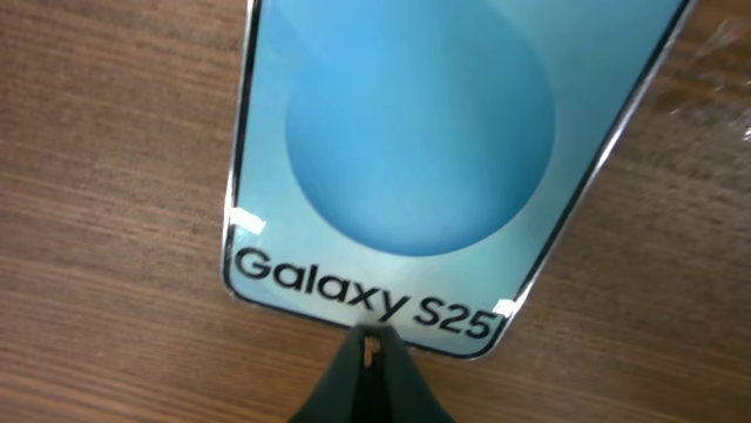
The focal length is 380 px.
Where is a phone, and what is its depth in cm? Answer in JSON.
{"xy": [434, 113], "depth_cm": 7.0}
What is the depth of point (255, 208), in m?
0.08
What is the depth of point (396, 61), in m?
0.07
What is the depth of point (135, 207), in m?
0.09
